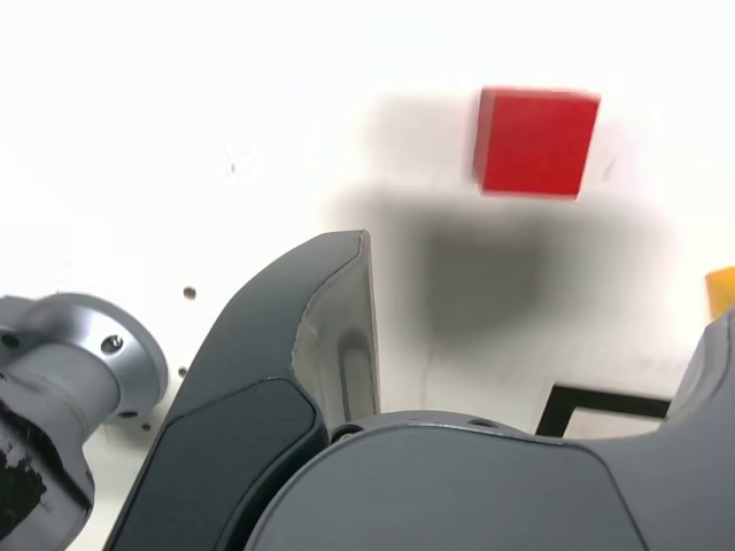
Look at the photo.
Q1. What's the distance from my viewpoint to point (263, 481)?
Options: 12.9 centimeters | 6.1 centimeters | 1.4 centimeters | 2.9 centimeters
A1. 6.1 centimeters

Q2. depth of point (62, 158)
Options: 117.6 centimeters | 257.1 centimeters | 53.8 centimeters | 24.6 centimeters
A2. 24.6 centimeters

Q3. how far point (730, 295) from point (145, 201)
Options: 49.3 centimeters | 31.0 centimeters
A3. 31.0 centimeters

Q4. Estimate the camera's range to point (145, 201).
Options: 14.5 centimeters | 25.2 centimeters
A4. 25.2 centimeters

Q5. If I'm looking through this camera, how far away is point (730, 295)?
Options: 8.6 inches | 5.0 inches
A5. 8.6 inches

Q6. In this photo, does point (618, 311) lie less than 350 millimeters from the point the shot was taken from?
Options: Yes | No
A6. Yes

